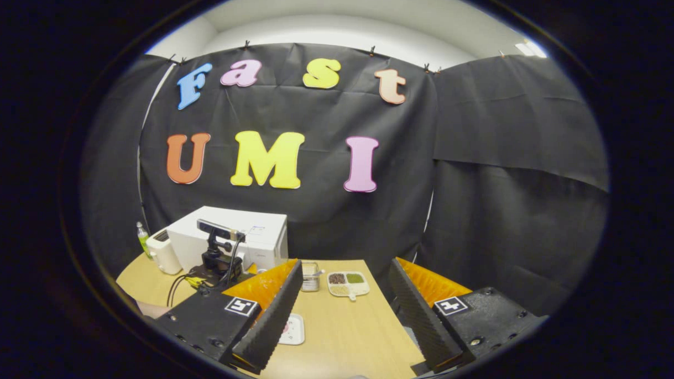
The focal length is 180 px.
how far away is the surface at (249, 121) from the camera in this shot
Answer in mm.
767
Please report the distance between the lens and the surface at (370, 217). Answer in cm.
93.9
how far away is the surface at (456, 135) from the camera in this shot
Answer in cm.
76.7
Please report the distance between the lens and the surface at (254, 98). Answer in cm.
74.5
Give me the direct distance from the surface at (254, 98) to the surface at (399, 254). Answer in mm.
1341
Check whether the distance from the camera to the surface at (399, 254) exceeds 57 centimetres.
Yes.
